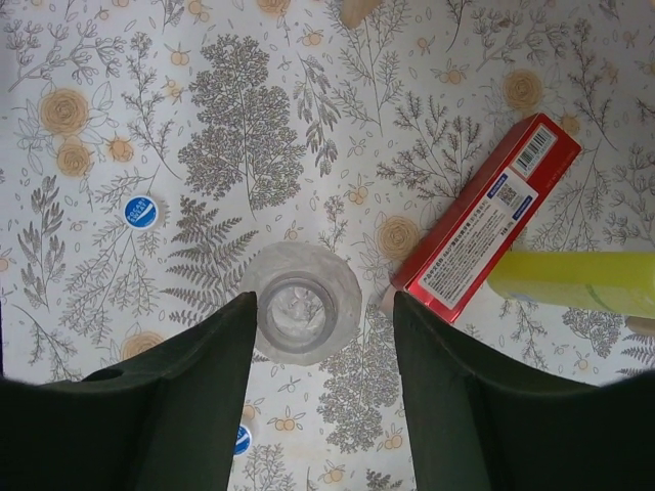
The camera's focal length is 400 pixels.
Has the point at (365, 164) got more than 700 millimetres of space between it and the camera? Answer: No
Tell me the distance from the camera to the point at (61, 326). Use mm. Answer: 329 millimetres
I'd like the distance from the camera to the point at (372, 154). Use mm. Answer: 356 millimetres
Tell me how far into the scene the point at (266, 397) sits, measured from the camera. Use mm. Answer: 343 millimetres
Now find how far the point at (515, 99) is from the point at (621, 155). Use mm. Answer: 117 millimetres
